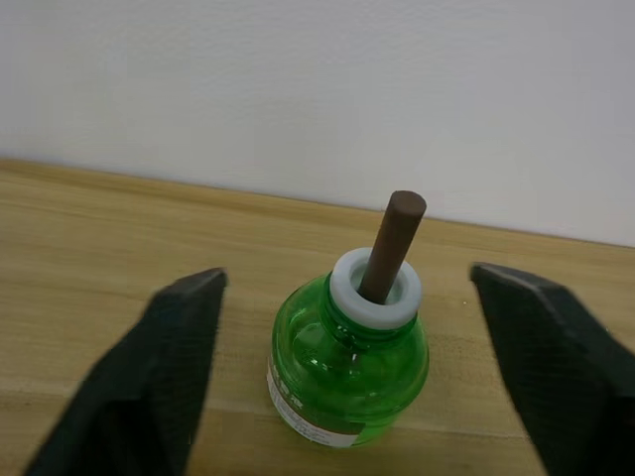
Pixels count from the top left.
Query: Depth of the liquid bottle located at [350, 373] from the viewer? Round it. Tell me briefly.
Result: The estimated depth of the liquid bottle located at [350, 373] from the camera is 4 in.
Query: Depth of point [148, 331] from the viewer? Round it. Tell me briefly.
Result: The estimated depth of point [148, 331] from the camera is 3 in.
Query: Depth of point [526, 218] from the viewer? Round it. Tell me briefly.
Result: The estimated depth of point [526, 218] from the camera is 8 in.
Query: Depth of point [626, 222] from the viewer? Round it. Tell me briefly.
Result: The estimated depth of point [626, 222] from the camera is 7 in.
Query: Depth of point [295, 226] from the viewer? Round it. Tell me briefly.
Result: The estimated depth of point [295, 226] from the camera is 7 in.
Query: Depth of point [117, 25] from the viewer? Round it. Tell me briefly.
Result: The estimated depth of point [117, 25] from the camera is 6 in.
